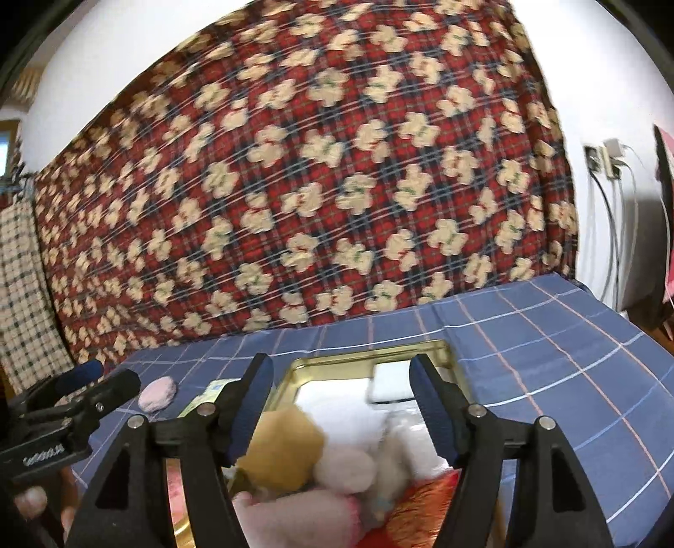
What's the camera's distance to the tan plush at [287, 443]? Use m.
Looks like 0.164 m.
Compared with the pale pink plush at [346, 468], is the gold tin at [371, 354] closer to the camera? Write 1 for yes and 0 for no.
0
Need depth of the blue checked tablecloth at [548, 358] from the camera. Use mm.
Roughly 247 mm from the viewpoint.
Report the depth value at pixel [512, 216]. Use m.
It's roughly 0.424 m from the lens.
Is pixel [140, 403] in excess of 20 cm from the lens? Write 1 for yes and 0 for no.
1
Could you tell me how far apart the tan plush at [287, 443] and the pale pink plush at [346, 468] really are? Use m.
The distance is about 0.047 m.
